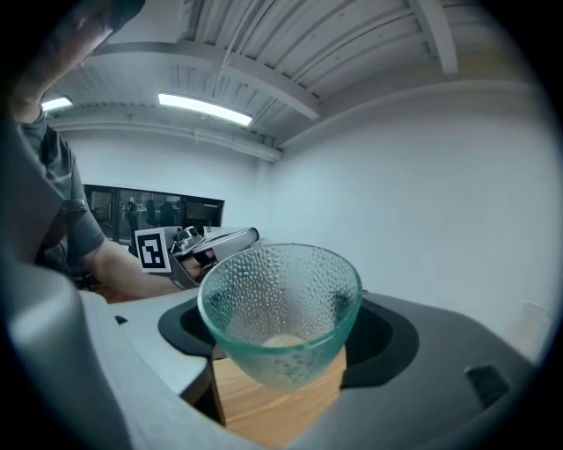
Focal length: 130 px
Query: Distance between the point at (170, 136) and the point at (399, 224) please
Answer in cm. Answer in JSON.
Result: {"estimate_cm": 382.6}
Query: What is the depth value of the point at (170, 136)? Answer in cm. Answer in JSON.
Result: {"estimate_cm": 197.0}
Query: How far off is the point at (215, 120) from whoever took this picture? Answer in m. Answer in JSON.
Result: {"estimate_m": 2.187}
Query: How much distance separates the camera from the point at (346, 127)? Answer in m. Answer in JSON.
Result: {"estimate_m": 1.324}
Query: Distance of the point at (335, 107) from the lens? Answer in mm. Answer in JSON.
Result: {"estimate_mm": 1307}
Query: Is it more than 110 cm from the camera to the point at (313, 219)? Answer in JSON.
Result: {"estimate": true}
